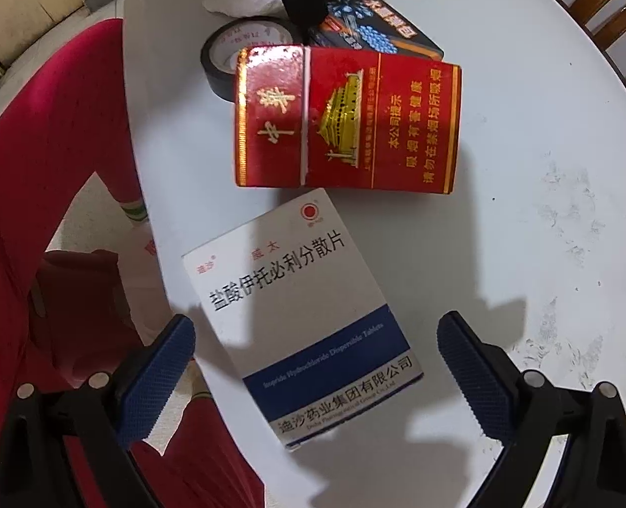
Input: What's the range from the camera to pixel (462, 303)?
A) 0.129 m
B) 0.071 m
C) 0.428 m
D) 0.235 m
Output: A) 0.129 m
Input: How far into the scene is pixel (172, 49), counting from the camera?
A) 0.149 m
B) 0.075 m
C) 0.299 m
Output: A) 0.149 m
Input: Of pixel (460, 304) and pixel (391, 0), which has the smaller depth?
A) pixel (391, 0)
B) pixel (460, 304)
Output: B) pixel (460, 304)
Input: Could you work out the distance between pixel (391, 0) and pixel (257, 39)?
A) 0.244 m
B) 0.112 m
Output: B) 0.112 m
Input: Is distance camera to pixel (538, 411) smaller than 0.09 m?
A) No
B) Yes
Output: B) Yes
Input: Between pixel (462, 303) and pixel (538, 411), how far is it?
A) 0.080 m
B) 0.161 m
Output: A) 0.080 m
